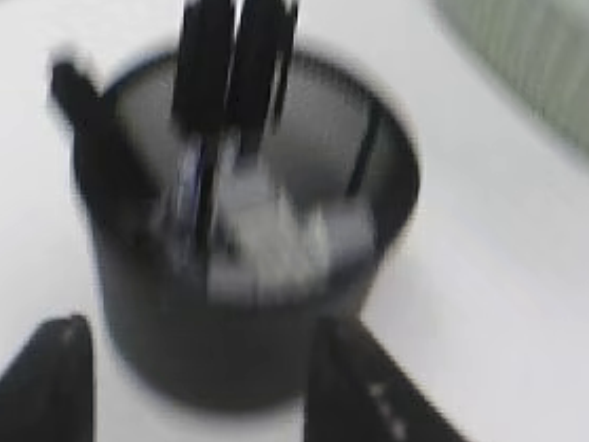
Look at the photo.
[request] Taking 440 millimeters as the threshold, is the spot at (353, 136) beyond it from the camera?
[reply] nope
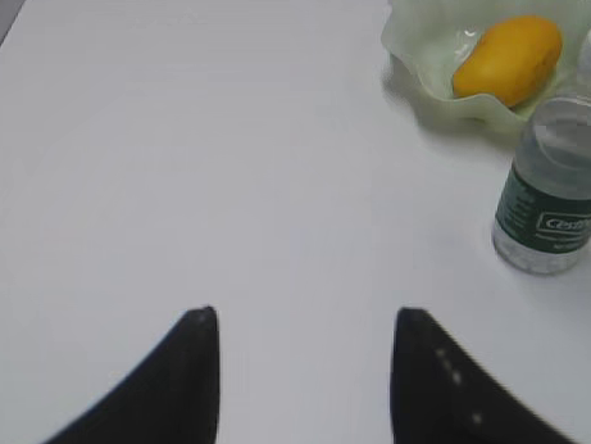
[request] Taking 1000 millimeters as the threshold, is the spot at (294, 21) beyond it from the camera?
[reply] nope
